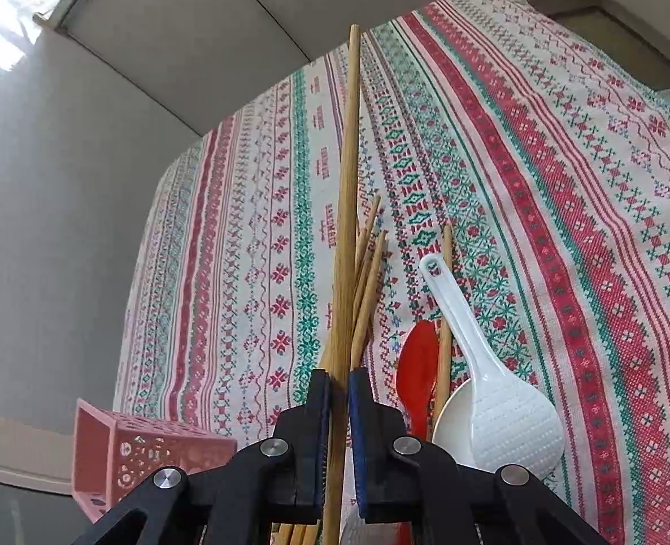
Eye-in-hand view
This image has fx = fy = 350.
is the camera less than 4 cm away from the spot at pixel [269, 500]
No.
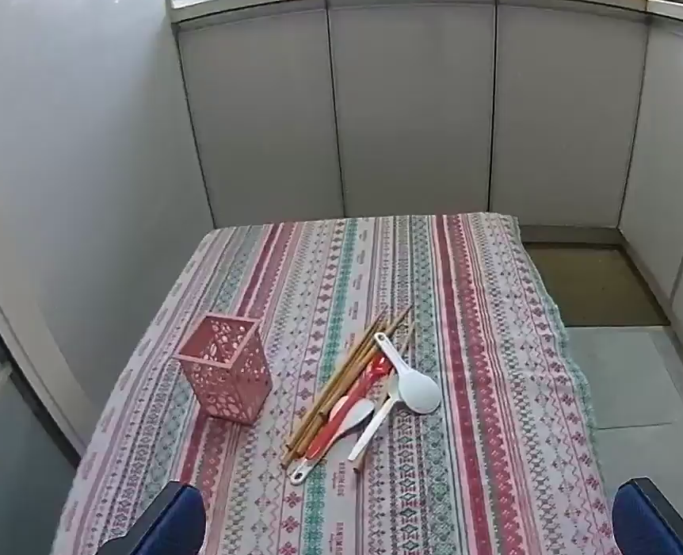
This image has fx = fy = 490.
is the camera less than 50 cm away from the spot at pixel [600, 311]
No.
